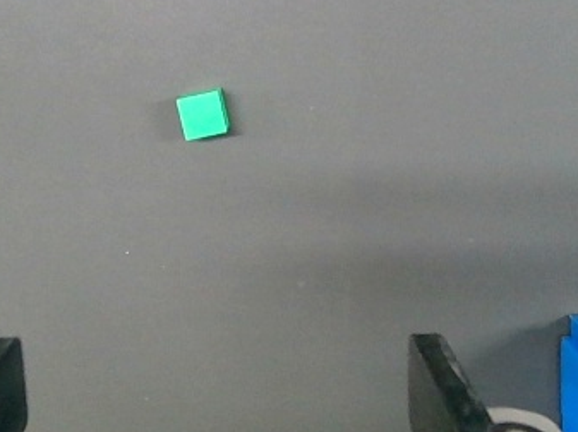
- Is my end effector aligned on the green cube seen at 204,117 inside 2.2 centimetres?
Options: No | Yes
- No
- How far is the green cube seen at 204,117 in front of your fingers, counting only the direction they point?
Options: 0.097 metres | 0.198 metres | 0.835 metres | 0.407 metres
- 0.407 metres
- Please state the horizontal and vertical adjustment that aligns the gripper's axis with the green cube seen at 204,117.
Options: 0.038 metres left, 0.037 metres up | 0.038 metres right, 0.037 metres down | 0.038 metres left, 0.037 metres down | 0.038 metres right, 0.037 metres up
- 0.038 metres left, 0.037 metres up
